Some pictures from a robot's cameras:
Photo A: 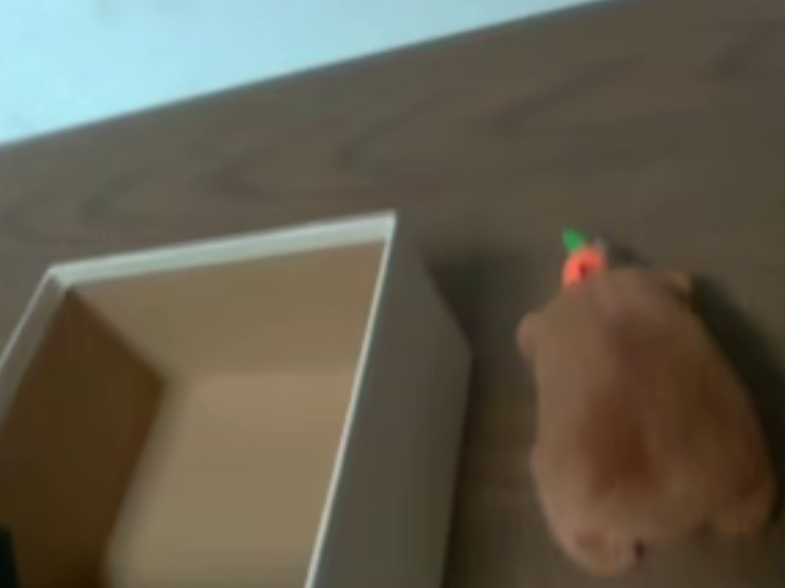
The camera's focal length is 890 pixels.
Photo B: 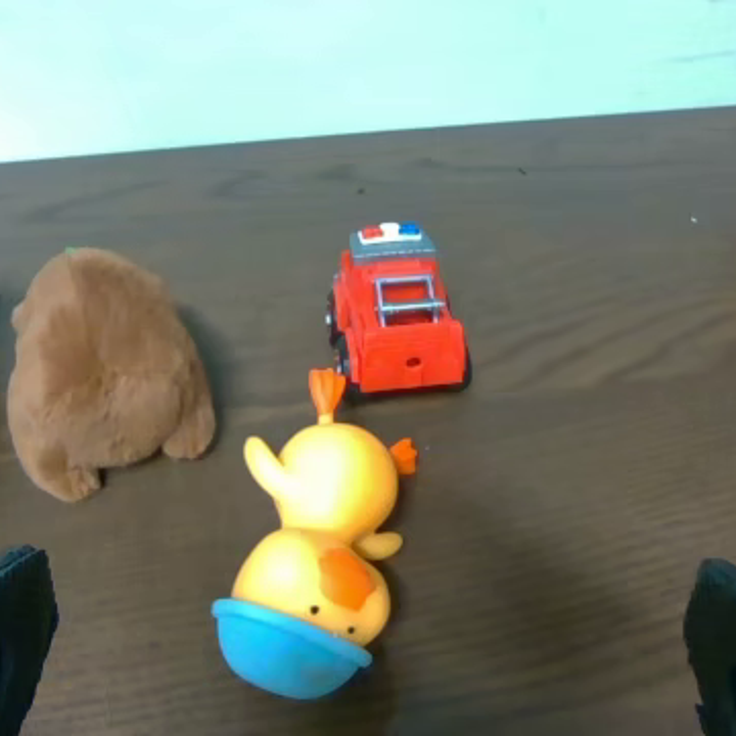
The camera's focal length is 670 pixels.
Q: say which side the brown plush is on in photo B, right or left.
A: Left.
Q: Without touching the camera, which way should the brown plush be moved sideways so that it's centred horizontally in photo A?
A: Left.
